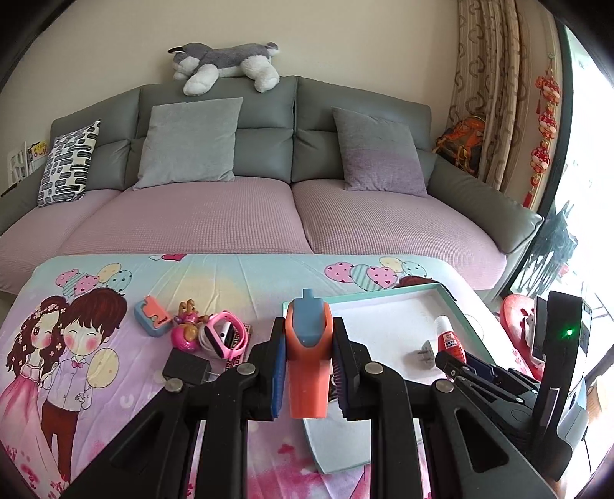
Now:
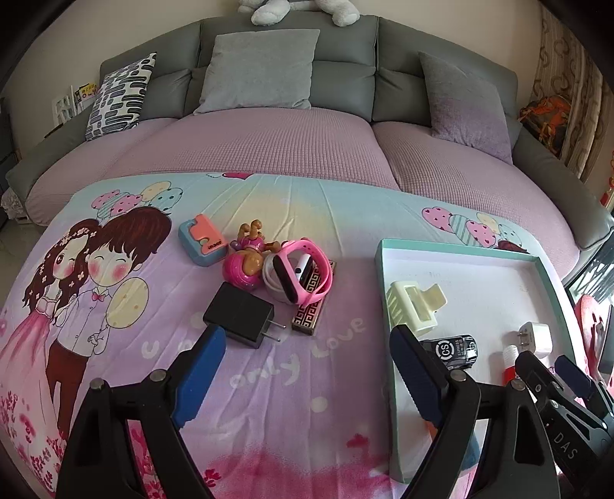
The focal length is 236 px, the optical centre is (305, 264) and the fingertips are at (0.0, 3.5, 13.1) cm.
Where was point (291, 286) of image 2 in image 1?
[218, 346]
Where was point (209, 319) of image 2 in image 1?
[167, 375]
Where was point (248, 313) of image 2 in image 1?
[192, 368]
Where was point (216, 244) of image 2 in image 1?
[164, 320]
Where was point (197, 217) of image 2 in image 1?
[146, 298]
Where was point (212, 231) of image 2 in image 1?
[159, 309]
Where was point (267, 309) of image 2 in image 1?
[205, 364]
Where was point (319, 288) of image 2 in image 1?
[238, 345]
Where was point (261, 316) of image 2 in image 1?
[201, 369]
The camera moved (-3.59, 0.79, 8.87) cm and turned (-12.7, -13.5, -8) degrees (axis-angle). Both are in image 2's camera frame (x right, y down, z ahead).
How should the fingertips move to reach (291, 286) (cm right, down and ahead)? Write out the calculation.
In image 1: (218, 346)
Lens distortion: too large to triangulate
Depth ≈ 19.3 cm
Right of the camera = (x − centre x) × depth / focal length = (291 − 305) × 19.3 / 236 = -1.1 cm
Down from the camera = (y − centre y) × depth / focal length = (286 − 264) × 19.3 / 236 = 1.8 cm
From the fingertips = (right, down, depth) − fingertips = (-1.1, 1.8, 19.3) − (0.0, 3.5, 13.1) = (-1.1, -1.7, 6.2) cm
If I closed now, would that point be between the fingertips? no
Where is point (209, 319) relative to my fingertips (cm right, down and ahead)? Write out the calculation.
In image 1: (167, 375)
Lens distortion: too large to triangulate
Depth ≈ 18.1 cm
Right of the camera ≈ -8.0 cm
Down from the camera ≈ 4.6 cm
From the fingertips = (right, down, depth) − fingertips = (-8.0, 4.6, 18.1) − (0.0, 3.5, 13.1) = (-8.0, 1.1, 5.0) cm
If I closed now, would that point be between the fingertips? no
